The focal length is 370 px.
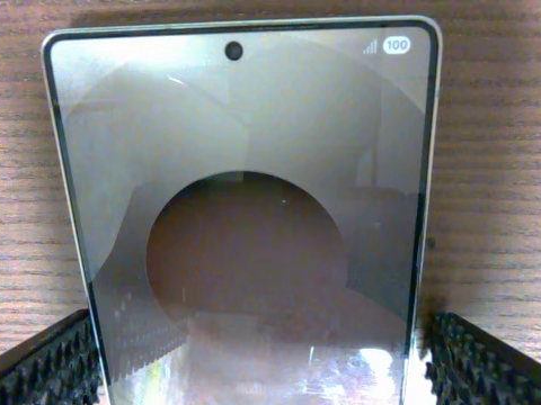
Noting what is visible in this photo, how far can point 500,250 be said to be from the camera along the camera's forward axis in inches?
3.47

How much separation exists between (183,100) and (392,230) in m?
0.052

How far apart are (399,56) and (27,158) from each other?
8.7cm

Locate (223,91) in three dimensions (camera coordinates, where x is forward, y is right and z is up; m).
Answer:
(0.072, -0.009, 0.022)

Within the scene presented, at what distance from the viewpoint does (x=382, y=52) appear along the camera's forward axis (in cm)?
6.9

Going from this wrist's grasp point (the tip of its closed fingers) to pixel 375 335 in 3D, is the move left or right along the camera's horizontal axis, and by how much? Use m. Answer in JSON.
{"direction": "right", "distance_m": 0.025}

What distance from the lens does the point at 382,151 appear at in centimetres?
7.5

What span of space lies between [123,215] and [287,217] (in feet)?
0.120

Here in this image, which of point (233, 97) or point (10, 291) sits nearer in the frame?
point (233, 97)

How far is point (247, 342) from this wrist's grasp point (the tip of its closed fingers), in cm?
0.7

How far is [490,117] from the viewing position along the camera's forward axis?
8.0 centimetres

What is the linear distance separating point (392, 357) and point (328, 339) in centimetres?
1.7

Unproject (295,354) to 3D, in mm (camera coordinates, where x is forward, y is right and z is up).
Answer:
(91, 6, -38)

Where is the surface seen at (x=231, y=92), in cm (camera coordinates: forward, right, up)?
(7.2, -0.8, 2.2)

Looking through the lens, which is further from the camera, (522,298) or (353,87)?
(522,298)

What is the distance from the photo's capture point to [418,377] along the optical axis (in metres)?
0.099

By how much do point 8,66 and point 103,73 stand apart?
28 mm

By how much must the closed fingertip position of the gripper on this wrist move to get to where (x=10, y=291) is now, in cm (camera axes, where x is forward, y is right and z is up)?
(0.4, -7.0, 1.0)

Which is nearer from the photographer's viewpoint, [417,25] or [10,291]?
[417,25]

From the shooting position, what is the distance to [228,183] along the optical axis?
0.079 meters

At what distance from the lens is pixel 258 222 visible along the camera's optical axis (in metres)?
0.081

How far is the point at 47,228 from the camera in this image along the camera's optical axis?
0.093 m

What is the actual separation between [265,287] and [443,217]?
46mm

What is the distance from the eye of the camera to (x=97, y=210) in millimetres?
81
